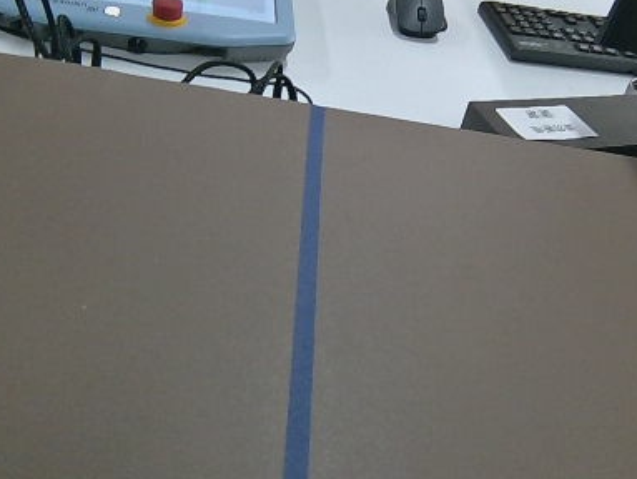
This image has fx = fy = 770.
- Give the depth of pixel (426,423) relative to the camera. Give it in metres.
= 0.347
- Give the depth of pixel (514,268) relative to the camera. Give it in metres.
= 0.439
- Tell me the distance from the viewpoint to pixel (464,155). Give it in metres.
= 0.520
- Estimate depth: pixel (251,471). Give it in metres.
= 0.315
- hey which is further back, pixel (559,210) or pixel (311,87)
= pixel (311,87)
